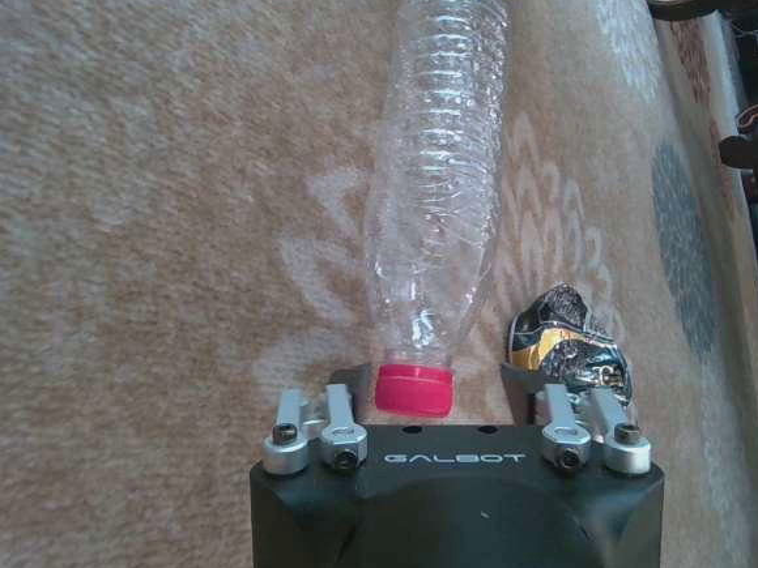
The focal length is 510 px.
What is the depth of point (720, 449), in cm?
79.5
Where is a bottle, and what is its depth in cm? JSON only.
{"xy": [434, 197], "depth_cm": 22.3}
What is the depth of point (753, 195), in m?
1.783
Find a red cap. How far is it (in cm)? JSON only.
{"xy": [416, 391], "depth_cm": 20.1}
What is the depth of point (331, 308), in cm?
22.4
